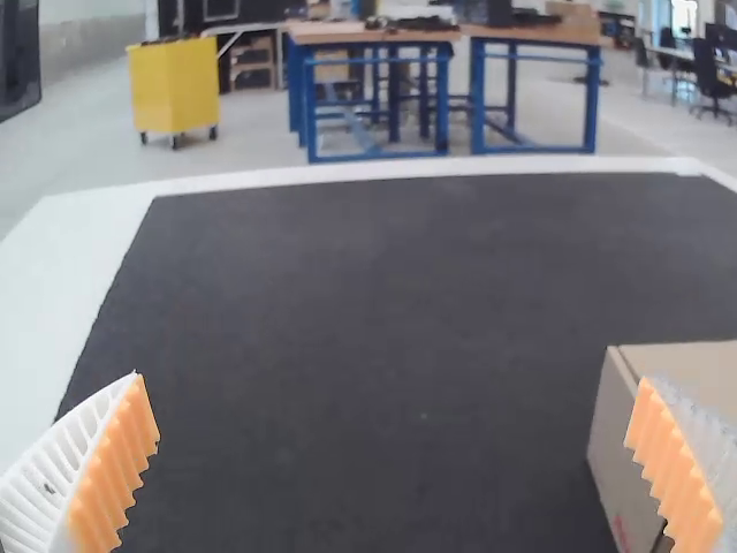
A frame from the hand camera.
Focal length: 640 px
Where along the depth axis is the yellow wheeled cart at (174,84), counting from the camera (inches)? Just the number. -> 161.2
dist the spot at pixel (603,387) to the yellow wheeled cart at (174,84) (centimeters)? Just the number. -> 437.6
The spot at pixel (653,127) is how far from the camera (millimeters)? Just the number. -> 5490
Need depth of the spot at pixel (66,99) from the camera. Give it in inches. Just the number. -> 240.6
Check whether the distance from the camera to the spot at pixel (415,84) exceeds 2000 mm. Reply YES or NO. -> YES
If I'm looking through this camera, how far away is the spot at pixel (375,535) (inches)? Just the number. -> 13.4
